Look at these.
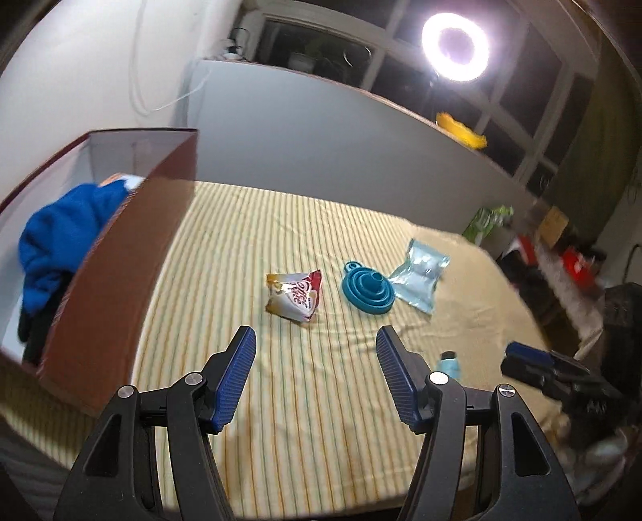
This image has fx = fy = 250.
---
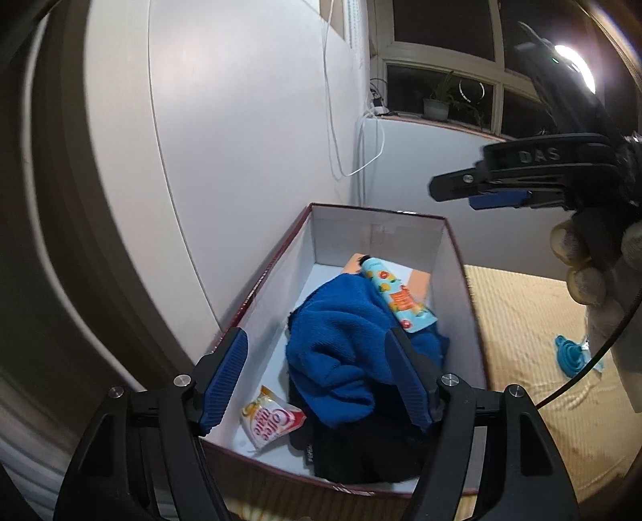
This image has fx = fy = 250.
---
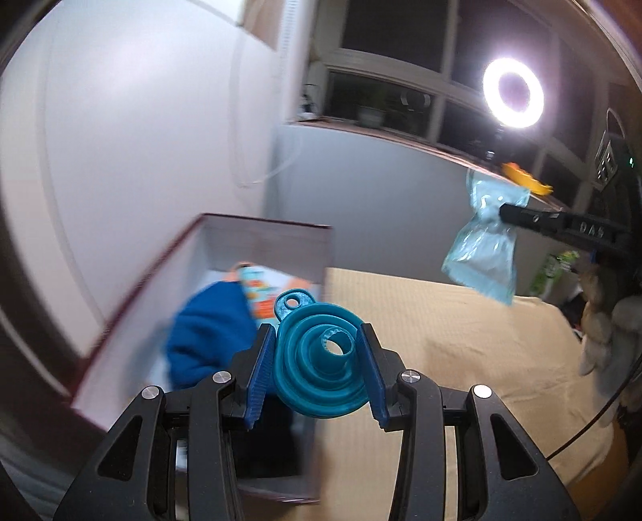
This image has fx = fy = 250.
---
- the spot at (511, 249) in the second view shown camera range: 0.63 m
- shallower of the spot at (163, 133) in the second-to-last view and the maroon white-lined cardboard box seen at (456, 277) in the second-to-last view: the spot at (163, 133) in the second-to-last view
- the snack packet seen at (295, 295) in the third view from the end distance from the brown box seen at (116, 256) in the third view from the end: 0.15 m
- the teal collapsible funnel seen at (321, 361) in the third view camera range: 0.11 m
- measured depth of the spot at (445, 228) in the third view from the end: 0.92 m
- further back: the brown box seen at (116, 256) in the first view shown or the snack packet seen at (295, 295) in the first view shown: the snack packet
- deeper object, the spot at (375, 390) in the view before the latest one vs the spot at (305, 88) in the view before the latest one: the spot at (305, 88) in the view before the latest one
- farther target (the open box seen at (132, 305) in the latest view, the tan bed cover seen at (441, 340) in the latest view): the tan bed cover
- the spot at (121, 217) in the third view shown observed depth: 0.16 m
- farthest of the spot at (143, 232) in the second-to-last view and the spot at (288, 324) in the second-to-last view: the spot at (288, 324) in the second-to-last view
